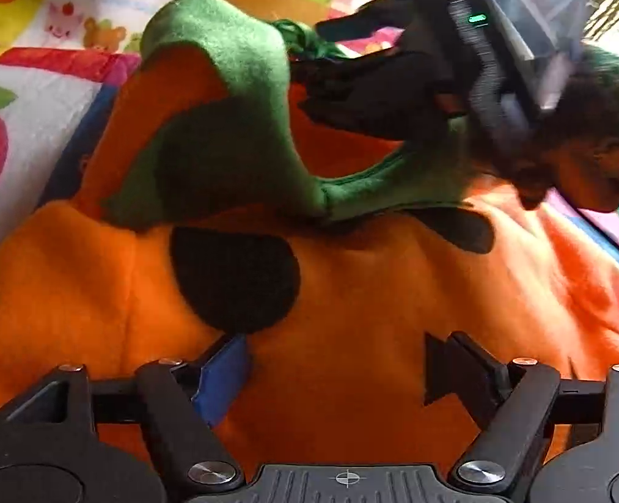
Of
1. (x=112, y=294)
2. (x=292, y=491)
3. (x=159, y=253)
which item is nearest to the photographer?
(x=292, y=491)

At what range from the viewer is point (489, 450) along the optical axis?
0.066m

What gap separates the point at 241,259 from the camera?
0.176 metres

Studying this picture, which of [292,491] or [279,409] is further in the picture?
[279,409]

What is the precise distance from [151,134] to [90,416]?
4.49 inches

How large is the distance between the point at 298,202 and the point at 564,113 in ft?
0.420

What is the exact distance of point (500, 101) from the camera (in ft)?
0.482

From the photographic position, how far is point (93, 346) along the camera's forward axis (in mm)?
129

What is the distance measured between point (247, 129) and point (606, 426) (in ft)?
0.487

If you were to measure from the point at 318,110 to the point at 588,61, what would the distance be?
0.455ft

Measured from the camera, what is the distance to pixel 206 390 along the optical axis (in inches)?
4.10

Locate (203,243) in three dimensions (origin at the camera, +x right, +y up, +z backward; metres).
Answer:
(-0.041, 0.003, -0.174)

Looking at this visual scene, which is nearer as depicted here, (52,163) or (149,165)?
(149,165)

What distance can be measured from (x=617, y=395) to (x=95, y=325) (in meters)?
0.143

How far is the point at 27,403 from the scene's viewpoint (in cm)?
7.8

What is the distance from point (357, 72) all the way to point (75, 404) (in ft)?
0.664

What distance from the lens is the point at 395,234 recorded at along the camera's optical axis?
20.3 cm

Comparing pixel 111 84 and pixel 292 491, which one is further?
pixel 111 84

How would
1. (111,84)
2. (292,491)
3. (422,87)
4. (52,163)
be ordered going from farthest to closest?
1. (111,84)
2. (52,163)
3. (422,87)
4. (292,491)

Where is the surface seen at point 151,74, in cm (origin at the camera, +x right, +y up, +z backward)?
(-5.9, 6.4, -15.3)

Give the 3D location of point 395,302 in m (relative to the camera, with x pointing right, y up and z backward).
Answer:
(0.034, -0.020, -0.180)

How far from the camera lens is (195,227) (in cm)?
17.9

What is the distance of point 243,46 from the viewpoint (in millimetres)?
160
